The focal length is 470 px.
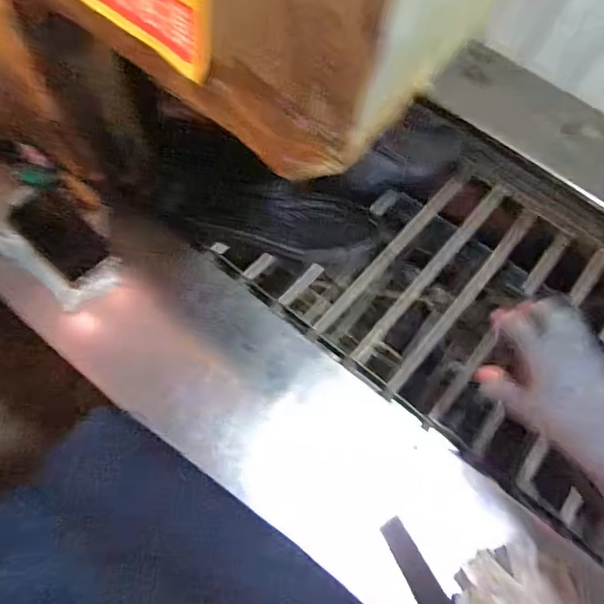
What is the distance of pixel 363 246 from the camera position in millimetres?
718

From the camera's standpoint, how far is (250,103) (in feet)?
1.045

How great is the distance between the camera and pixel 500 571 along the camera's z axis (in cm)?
50.6

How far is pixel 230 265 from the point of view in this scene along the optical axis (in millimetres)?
676

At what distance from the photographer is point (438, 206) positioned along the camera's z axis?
761mm

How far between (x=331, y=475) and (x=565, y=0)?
2.819ft

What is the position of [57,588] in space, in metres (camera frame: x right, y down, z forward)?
(-0.225, 0.264, 0.421)

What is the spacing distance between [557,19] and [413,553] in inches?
34.99

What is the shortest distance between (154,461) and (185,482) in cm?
4.2

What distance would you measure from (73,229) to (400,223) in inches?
19.05

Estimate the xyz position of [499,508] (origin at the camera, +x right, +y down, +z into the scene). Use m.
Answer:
(0.226, 0.237, 0.534)

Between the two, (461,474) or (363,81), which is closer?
(363,81)

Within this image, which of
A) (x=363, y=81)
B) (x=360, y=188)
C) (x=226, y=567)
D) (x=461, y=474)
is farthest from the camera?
(x=360, y=188)

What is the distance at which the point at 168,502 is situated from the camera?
494mm

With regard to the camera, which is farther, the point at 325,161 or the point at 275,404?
the point at 275,404

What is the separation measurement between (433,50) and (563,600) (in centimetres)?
54.8

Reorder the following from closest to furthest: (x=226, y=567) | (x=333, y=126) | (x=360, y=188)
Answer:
(x=333, y=126), (x=226, y=567), (x=360, y=188)

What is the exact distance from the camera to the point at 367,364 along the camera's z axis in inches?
25.53

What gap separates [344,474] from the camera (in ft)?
1.922

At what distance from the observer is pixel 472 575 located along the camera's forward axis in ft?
1.661

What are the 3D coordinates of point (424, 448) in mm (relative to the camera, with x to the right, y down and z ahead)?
(152, 181, 578)

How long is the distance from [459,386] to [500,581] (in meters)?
0.231
